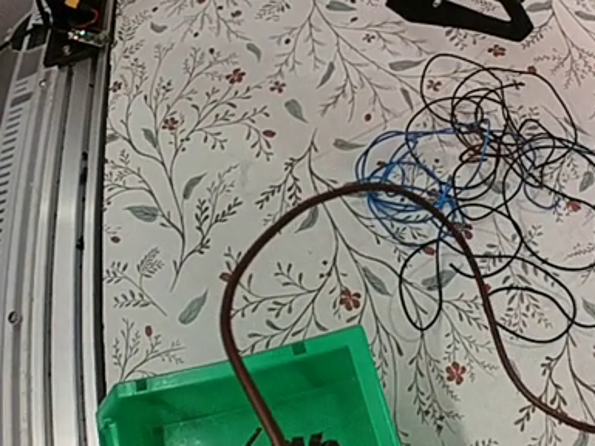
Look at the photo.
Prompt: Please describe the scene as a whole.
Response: A light surface with a floral and leaf pattern holds a green open container at the bottom and a tangle of thin blue and black strands on the right. A thick brown cable-like strand arches across the view from the container towards the lower right. A silver metal structure runs along the left side, and part of a black object is visible at the top.

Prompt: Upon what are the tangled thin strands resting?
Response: The tangled thin strands are resting on a light surface with a floral pattern.

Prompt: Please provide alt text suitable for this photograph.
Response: An overhead view of a green container, an arching brown cable-like strand and tangled blue and black strands on a floral-patterned surface.

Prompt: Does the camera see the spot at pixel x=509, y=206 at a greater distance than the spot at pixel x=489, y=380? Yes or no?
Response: yes

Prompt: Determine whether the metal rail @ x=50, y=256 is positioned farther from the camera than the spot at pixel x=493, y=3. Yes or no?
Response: no

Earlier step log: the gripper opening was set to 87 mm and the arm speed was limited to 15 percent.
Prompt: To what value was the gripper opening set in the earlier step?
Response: The gripper opening was set to 87 mm.

